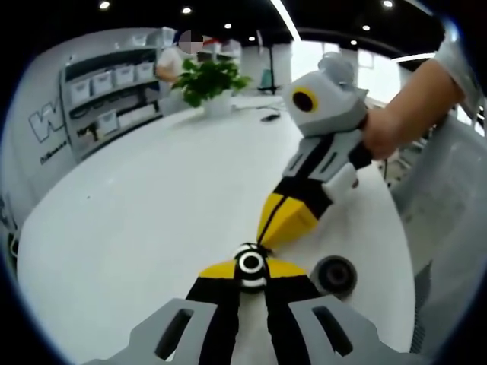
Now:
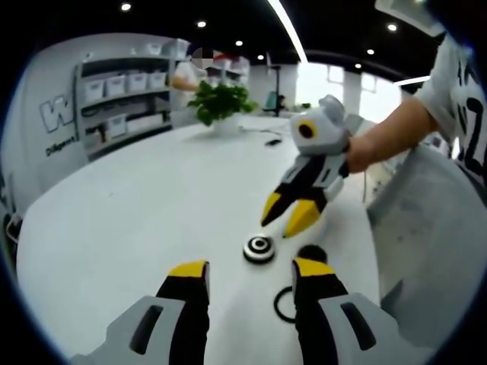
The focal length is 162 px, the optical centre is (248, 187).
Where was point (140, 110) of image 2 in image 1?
[130, 104]
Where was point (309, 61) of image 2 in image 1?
[302, 39]
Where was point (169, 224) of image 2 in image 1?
[140, 231]
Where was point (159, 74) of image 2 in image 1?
[146, 65]
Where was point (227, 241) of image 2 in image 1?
[211, 254]
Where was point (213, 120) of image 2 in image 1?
[202, 100]
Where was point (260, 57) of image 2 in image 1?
[251, 38]
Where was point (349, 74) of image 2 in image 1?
[345, 51]
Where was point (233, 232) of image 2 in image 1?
[220, 239]
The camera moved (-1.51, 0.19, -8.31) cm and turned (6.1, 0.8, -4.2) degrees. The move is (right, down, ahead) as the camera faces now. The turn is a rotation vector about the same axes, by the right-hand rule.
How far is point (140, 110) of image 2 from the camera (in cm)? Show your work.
In image 1: (130, 104)
Lens distortion: too large to triangulate
Depth ≈ 200.5 cm
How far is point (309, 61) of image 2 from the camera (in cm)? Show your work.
In image 1: (302, 39)
Lens distortion: too large to triangulate
Depth ≈ 362.0 cm
